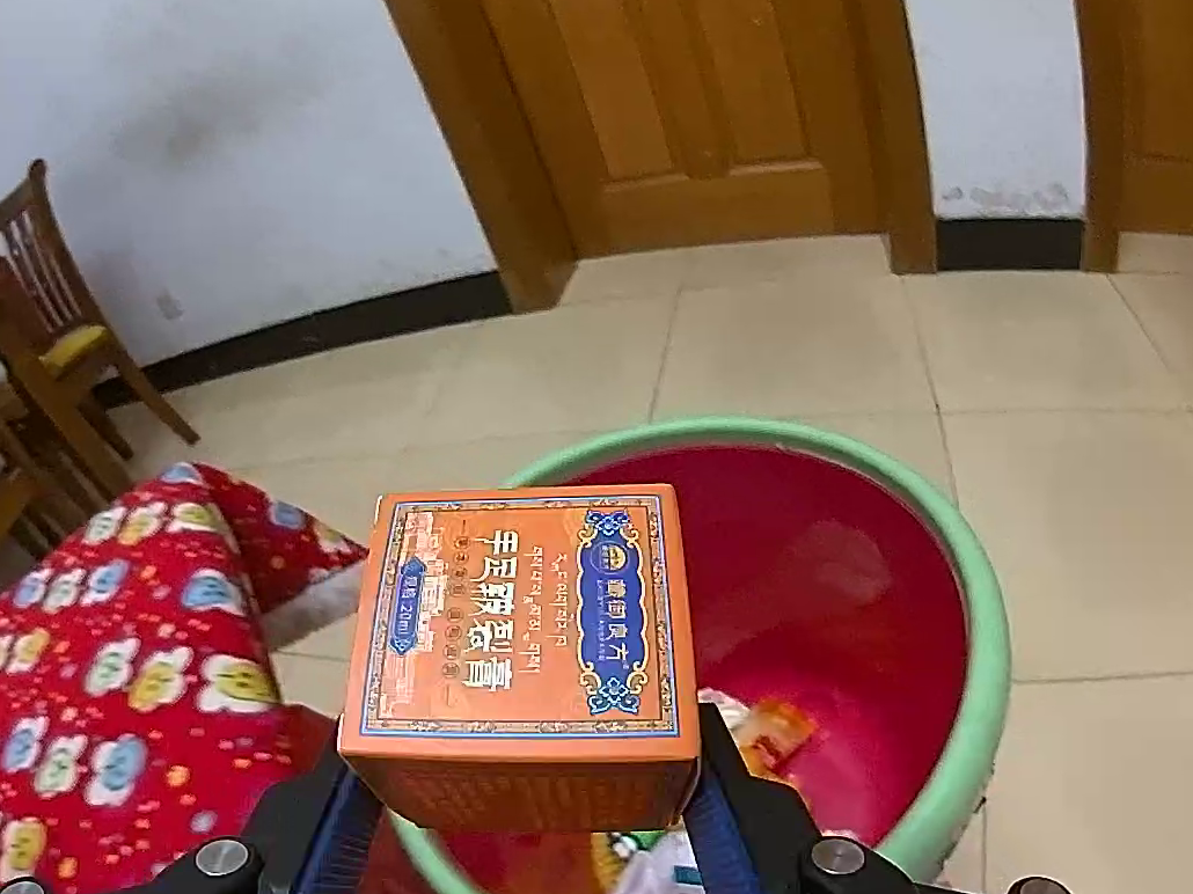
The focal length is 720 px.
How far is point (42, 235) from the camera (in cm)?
133.3
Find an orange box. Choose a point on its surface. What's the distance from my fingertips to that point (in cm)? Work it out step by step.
Where the fingertips would meet: at (544, 732), depth ≈ 12.9 cm
Orange box: at (525, 659), depth ≈ 9.2 cm
Ahead = object depth - fingertip depth = 9.2 - 12.9 = -3.7 cm
Right of the fingertips ≈ -0.3 cm
Down from the fingertips ≈ -2.0 cm
Straight-line distance = sqrt(ahead^2 + right^2 + down^2) = sqrt((-3.7)^2 + (-0.3)^2 + (-2.0)^2) = 4.2 cm
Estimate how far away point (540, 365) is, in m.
1.476
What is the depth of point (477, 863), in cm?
27.2
